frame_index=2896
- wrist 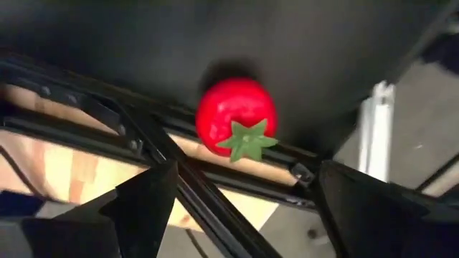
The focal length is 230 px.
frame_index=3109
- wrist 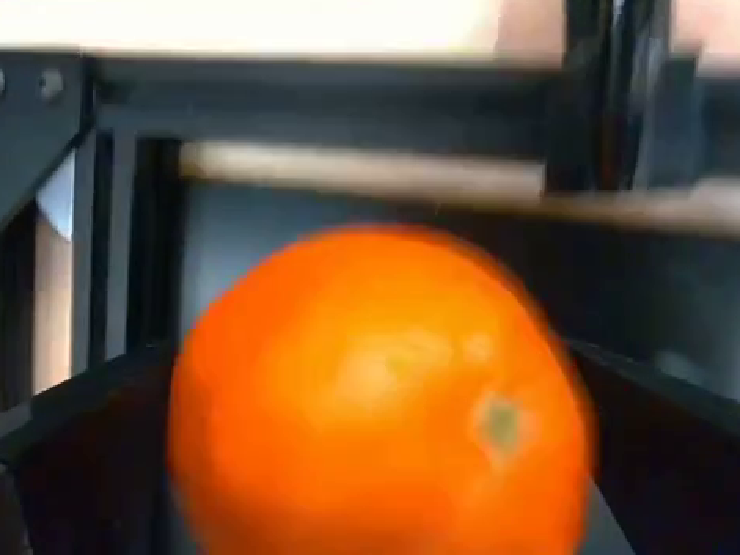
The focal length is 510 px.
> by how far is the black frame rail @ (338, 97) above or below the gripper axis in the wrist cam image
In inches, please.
Up: 2 in
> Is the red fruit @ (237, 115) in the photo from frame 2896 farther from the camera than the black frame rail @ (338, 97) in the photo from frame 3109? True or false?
True
